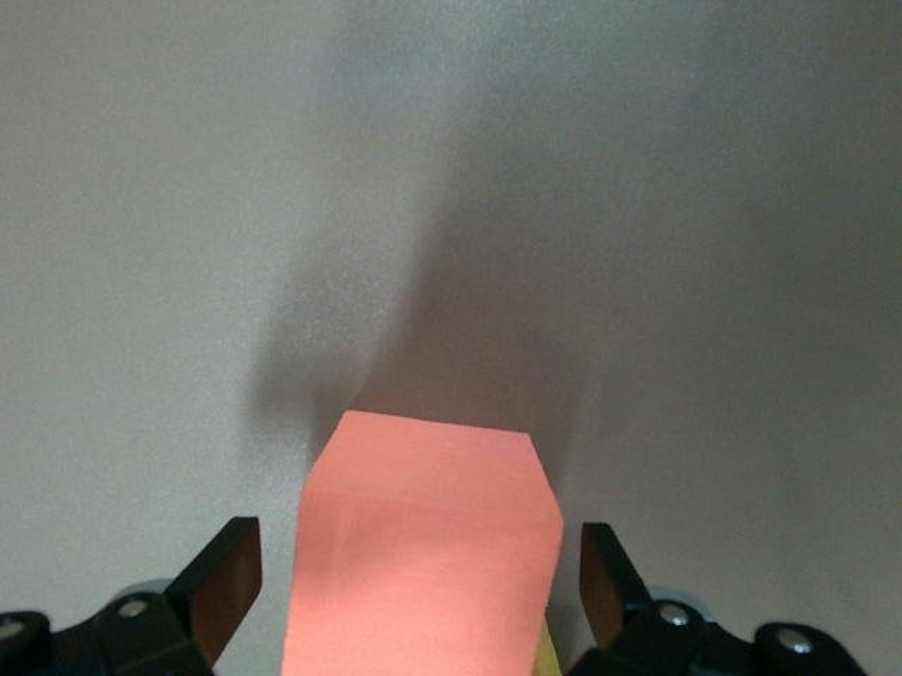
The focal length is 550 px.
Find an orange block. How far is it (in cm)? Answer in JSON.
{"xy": [430, 524], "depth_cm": 12.8}
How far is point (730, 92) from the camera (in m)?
0.167
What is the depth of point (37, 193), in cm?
16.6
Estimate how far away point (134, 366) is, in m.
0.178
